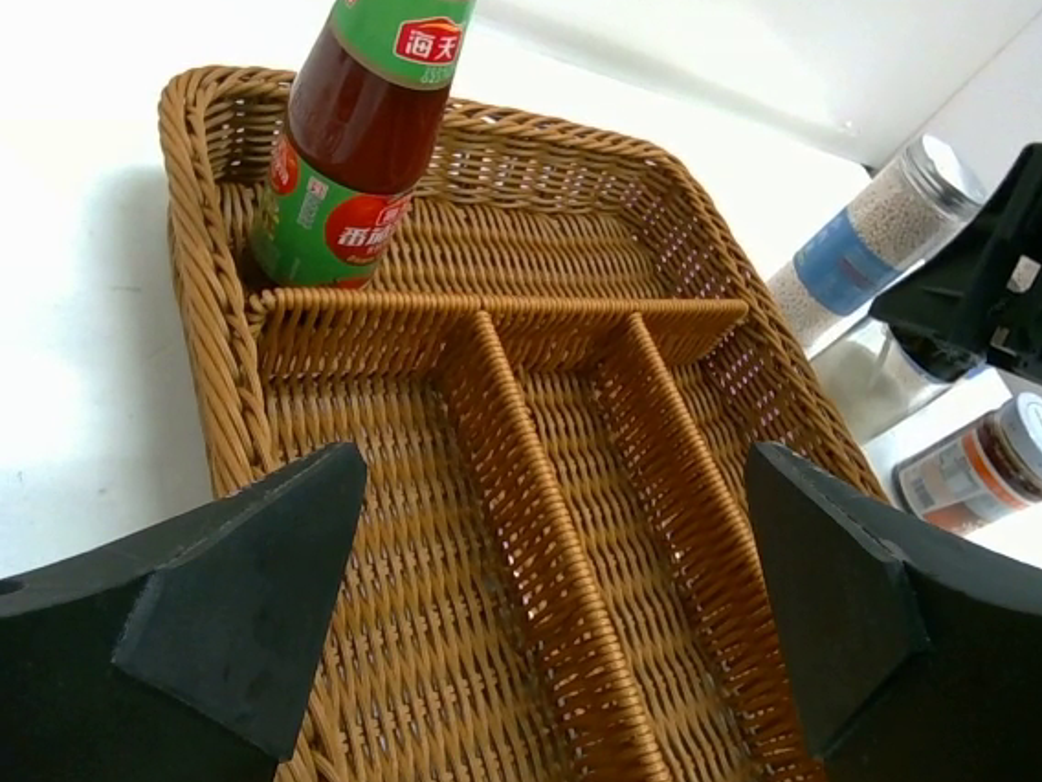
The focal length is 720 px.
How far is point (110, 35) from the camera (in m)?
0.35
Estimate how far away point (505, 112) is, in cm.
38.0
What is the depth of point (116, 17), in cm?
36.2
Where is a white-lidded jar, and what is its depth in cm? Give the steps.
Pixel: (1017, 456)
Endpoints: (968, 426), (1010, 511)
Size in pixels = sqrt((1010 - 968)^2 + (511 - 426)^2) = 95 px
Real size ≈ 5.6 cm
Distance from the camera = focal length * real size / size in pixels = 720 * 5.6 / 95 = 42.4 cm
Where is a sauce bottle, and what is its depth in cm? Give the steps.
Pixel: (369, 92)
Endpoints: (296, 79), (439, 121)
Size in pixels = sqrt((439 - 296)^2 + (121 - 79)^2) = 149 px
Real size ≈ 4.9 cm
Distance from the camera = focal length * real size / size in pixels = 720 * 4.9 / 149 = 23.7 cm
